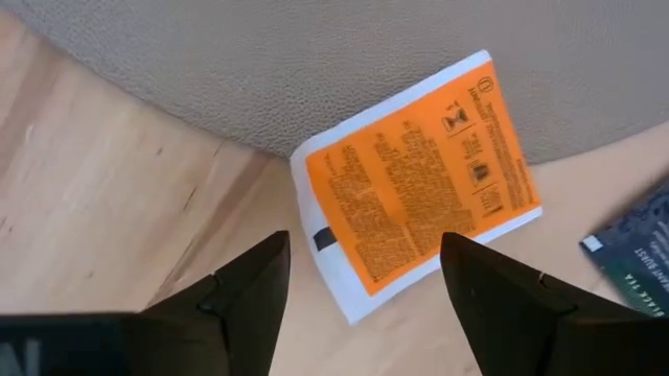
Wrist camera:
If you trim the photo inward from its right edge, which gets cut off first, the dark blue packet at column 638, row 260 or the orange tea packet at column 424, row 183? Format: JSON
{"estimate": "the dark blue packet"}

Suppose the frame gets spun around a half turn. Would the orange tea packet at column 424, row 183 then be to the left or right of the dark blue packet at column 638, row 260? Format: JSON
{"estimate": "right"}

